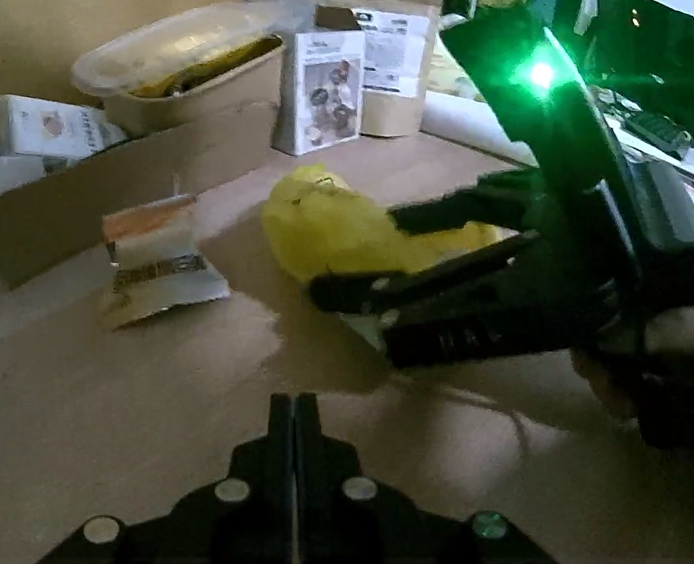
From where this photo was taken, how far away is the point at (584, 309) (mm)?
around 113 mm

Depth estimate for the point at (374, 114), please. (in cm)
around 45.3 cm

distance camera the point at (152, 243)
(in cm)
around 20.3 cm

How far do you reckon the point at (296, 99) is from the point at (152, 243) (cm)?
around 23.3 cm

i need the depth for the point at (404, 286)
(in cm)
around 15.4 cm

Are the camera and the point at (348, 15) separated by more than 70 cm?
no

